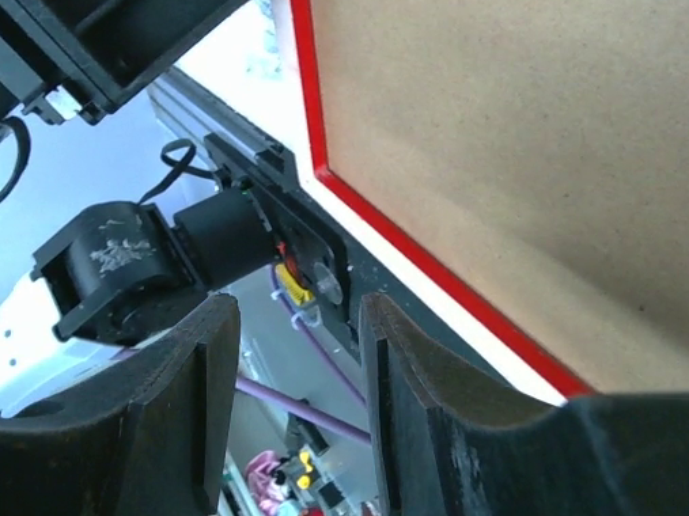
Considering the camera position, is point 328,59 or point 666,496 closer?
point 666,496

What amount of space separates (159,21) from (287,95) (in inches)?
3.47

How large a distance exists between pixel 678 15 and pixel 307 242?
0.252 meters

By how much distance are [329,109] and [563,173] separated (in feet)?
0.399

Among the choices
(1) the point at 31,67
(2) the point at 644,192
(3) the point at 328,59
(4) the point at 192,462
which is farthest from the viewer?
(3) the point at 328,59

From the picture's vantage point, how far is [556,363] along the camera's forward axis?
182 millimetres

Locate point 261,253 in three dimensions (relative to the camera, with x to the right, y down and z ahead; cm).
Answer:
(-5.8, -0.4, 37.3)

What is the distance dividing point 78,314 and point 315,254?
0.145 meters

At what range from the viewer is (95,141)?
22.80 inches

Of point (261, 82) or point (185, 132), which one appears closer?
point (261, 82)

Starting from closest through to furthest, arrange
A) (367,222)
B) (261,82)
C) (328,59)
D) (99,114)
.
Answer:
(99,114) → (328,59) → (367,222) → (261,82)

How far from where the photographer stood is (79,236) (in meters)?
0.321

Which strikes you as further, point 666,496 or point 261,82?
point 261,82

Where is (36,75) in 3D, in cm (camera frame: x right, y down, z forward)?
(-9.2, -5.4, 15.1)

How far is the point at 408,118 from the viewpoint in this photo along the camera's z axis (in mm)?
188

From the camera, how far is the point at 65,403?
0.075 metres

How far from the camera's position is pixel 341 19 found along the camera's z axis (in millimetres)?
192

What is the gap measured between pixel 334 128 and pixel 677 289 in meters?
0.153

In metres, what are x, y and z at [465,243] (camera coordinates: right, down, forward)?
(0.044, -0.005, 0.197)

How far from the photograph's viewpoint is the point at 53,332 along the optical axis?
1.018 ft

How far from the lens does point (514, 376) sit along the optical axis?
19.3 centimetres

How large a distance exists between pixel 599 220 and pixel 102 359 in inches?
12.15

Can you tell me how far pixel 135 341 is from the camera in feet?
1.108
